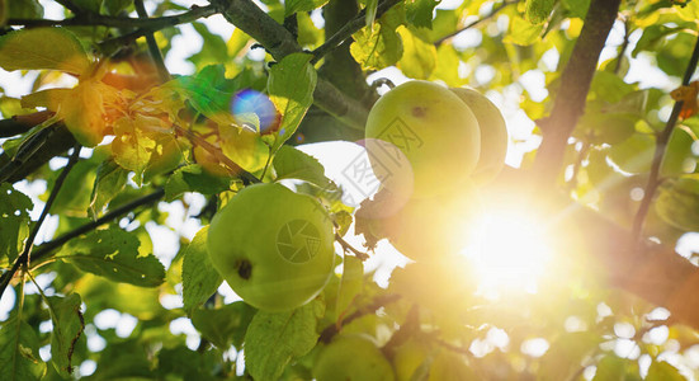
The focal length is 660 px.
Which one's further back, the green apple @ (273,247) or the sunlit leaf @ (113,258)?

The sunlit leaf

How far should the jaws open to grab the green apple @ (273,247)?

6.7 cm

Determine whether the sunlit leaf @ (113,258) is narrower than 1 cm. (yes/no)

No

